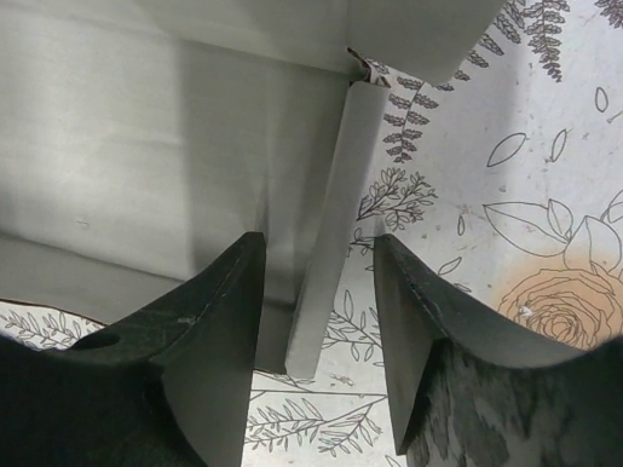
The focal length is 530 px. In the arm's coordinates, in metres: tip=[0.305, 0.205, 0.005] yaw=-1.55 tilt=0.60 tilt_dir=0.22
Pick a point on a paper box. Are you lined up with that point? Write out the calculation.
Paper box: at (156, 10)
Going straight down, the gripper lands at: (317, 246)
Error right in the picture ~ -0.041 m
Error up in the picture ~ 0.065 m
Picture right, in the arm's axes = (cos(yaw), sin(yaw)) = (cos(-1.55), sin(-1.55)) = (0.021, -1.000)
Picture up, in the arm's axes = (-sin(yaw), cos(yaw)) = (1.000, 0.021)
Move = error right * picture right + error up * picture up = -0.041 * (0.021, -1.000) + 0.065 * (1.000, 0.021) = (0.064, 0.042) m
Target = tip + move = (0.305, 0.205) + (0.064, 0.042) = (0.369, 0.247) m
Length of the move = sqrt(0.064**2 + 0.042**2) = 0.077 m
Lined up (within 0.02 m)? 0.077 >= 0.02, so no
